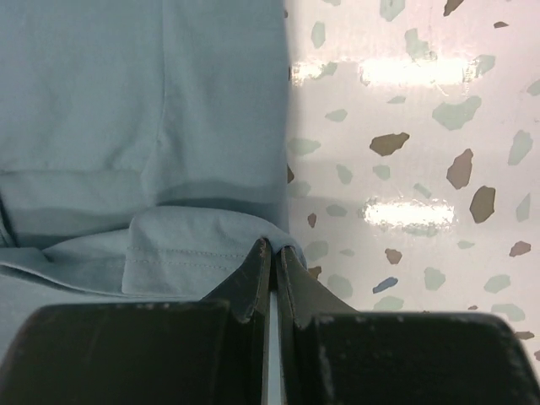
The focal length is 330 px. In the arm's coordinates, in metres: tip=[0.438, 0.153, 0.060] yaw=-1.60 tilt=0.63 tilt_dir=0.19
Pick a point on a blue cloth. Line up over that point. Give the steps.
Blue cloth: at (143, 107)
Going straight down, the gripper lands at: (285, 220)
Gap right in the image ≈ -0.077 m
Gap up in the image ≈ 0.062 m
Image right, in the arm's axes = (cos(yaw), sin(yaw)) = (cos(-1.60), sin(-1.60)) = (-0.029, -1.000)
Image up, in the arm's axes = (-sin(yaw), cos(yaw)) = (1.000, -0.029)
Move = gap right * image right + gap up * image up = -0.077 * (-0.029, -1.000) + 0.062 * (1.000, -0.029) = (0.064, 0.075) m
Goal = tip + move = (0.438, 0.153) + (0.064, 0.075) = (0.502, 0.228) m
Distance to move = sqrt(0.064^2 + 0.075^2) = 0.099 m
Lined up before moving (within 0.02 m)? 0.099 >= 0.02, so no
